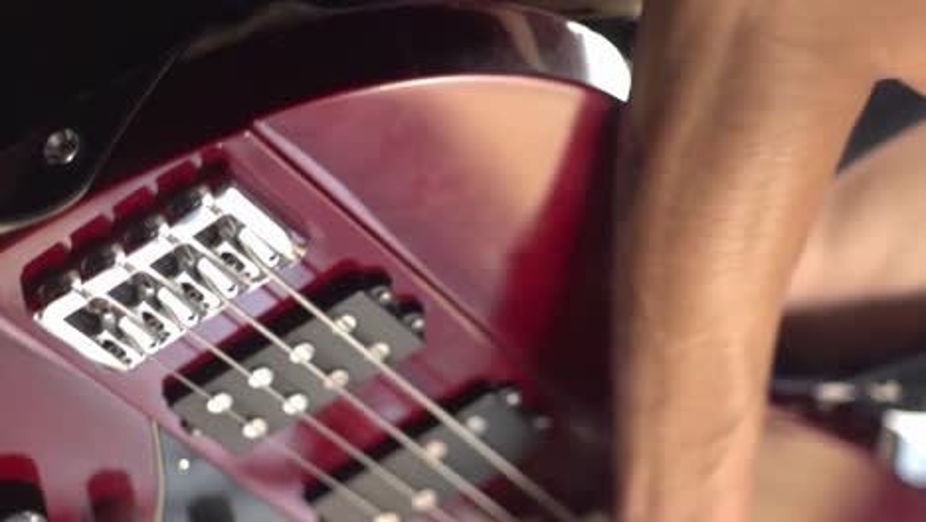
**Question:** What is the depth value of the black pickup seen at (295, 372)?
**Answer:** I'd say 69.3 cm.

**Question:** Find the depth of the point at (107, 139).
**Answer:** 60.3 cm.

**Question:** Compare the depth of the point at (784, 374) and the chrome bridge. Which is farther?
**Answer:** I think the point at (784, 374).

